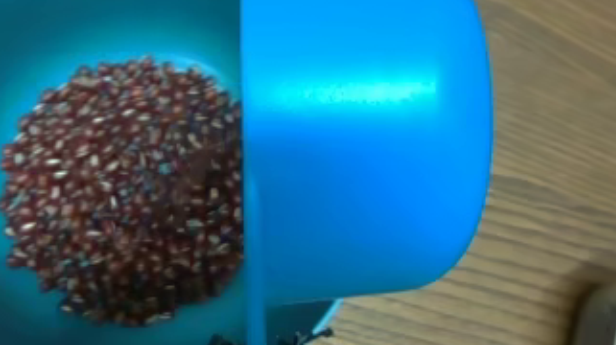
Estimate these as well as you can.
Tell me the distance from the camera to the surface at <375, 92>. 0.091 m
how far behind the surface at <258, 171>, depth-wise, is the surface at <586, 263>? 0.278 m
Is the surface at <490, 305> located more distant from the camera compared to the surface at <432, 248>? yes
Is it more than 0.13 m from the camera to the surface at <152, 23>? yes
